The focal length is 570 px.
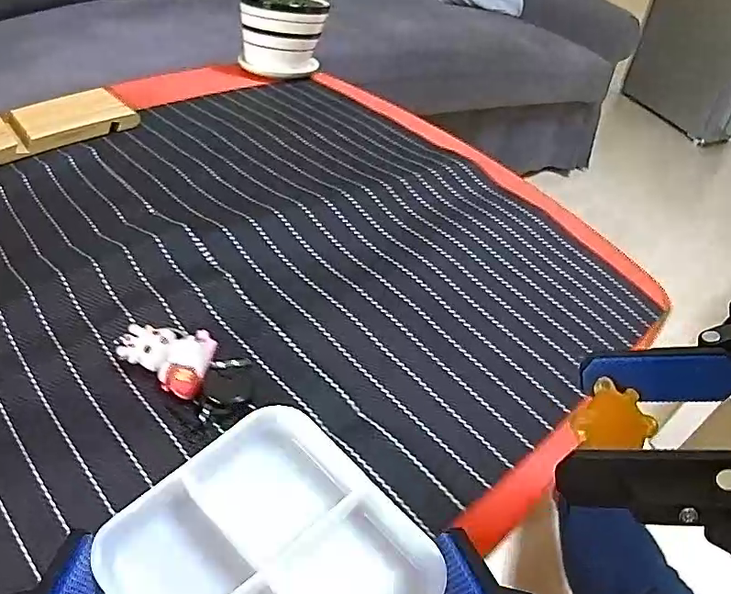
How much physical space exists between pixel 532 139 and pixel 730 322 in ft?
4.874

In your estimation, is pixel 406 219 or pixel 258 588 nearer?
pixel 258 588

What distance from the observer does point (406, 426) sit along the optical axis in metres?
0.264

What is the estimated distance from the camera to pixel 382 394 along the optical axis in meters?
0.277

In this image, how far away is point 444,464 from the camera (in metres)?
0.252

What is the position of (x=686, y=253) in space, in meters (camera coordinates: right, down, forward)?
(1.076, -0.187, 1.672)

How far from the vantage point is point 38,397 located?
0.227m

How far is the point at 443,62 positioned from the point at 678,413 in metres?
0.803

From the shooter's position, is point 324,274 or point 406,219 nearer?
point 324,274

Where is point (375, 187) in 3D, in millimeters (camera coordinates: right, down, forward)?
(9, -83, 426)

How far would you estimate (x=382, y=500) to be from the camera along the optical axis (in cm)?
11.4

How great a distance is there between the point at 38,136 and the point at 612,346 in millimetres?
452

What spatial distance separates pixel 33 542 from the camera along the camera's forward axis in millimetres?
176

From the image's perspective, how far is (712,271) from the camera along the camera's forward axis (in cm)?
164.5

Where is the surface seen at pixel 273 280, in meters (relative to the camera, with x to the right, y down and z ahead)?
(-0.053, -0.010, 0.324)

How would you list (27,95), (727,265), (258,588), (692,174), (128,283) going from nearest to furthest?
(258,588) → (128,283) → (27,95) → (727,265) → (692,174)

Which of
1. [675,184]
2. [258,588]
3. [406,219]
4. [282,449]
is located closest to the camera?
[258,588]

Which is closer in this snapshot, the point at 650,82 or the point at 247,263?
the point at 247,263

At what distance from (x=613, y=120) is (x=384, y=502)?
9.734 feet

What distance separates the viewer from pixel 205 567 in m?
0.097

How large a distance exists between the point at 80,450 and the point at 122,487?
28 millimetres

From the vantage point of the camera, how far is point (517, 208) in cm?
46.6

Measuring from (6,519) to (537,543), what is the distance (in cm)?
74.5
